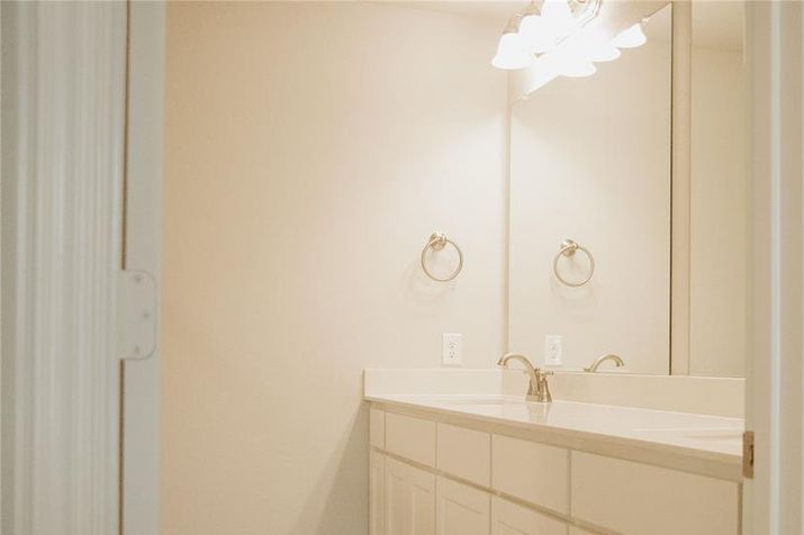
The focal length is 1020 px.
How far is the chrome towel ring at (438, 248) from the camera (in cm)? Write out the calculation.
Endpoints: (441, 233), (441, 283)
Real size ≈ 18.4 cm
Size in the image = 283 - 233 = 50 px
Depth = focal length × real size / size in the image = 1020 × 18.4 / 50 = 375.4 cm
